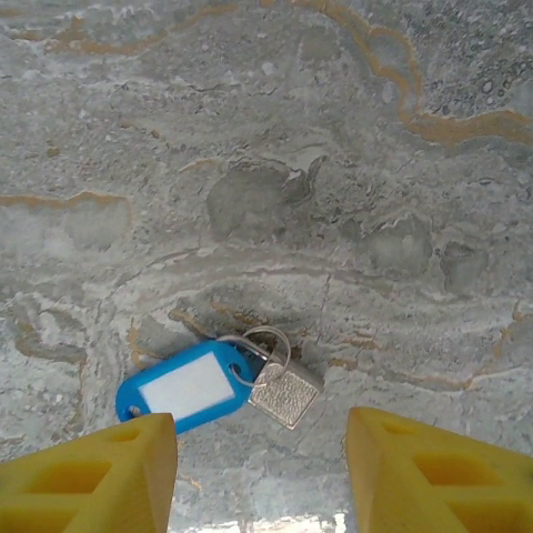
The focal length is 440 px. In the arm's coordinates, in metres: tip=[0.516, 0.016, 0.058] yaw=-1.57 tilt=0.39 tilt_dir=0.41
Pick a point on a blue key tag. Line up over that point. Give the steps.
Blue key tag: pixel (183, 386)
Where the gripper would land: (277, 384)
Offset right in the image ≈ -0.028 m
Offset up in the image ≈ -0.003 m
Image right, in the arm's axes = (cos(yaw), sin(yaw)) = (cos(-1.57), sin(-1.57)) = (0.001, -1.000)
Image up, in the arm's axes = (-sin(yaw), cos(yaw)) = (1.000, 0.001)
Move = offset right · image right + offset up · image up = -0.028 · (0.001, -1.000) + (-0.003) · (1.000, 0.001) = (-0.003, 0.028) m
New position = tip + move = (0.516, 0.016) + (-0.003, 0.028) = (0.513, 0.044) m
Length of the move = √((-0.003)² + 0.028²) = 0.028 m
Lined up before moving (within 0.02 m)? 0.028 ≥ 0.02, so no
